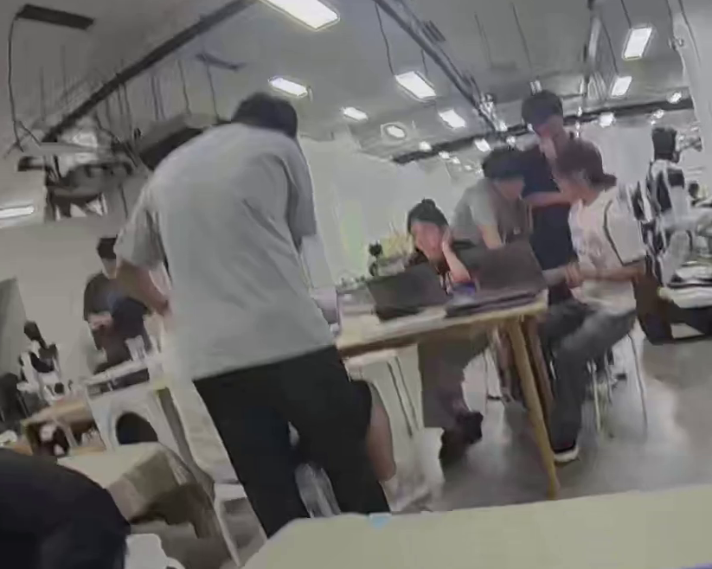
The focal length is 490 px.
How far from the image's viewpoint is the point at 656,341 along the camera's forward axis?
119.36 inches

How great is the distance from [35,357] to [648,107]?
8.42 metres

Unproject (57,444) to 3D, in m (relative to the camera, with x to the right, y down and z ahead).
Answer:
(-3.231, 1.461, 4.492)

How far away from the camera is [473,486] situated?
184.4 centimetres

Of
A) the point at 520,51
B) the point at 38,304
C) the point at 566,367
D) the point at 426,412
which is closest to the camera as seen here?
the point at 566,367

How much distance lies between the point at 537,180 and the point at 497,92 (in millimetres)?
6034

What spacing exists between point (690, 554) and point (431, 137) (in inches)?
306.35

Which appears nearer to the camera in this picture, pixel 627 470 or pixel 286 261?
pixel 286 261

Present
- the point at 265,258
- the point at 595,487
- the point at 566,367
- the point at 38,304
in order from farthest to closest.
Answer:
the point at 38,304 → the point at 566,367 → the point at 595,487 → the point at 265,258

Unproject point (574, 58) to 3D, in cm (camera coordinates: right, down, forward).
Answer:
(326.6, -384.4, 703.7)

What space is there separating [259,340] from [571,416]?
135.6 centimetres

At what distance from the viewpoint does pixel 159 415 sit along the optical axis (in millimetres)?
2203

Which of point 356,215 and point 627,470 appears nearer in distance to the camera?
point 627,470

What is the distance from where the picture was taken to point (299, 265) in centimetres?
122.9

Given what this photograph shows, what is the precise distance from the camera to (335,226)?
7094 millimetres

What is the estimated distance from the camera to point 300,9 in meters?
4.05

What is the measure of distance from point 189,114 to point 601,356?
19.062 ft

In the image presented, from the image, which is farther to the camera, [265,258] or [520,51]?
[520,51]

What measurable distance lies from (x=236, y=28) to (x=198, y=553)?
6.50 meters

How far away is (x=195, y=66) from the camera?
22.002ft

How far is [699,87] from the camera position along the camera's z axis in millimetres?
4354

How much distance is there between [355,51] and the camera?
22.287ft

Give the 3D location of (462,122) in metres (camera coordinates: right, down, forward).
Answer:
(1.577, -2.635, 7.568)
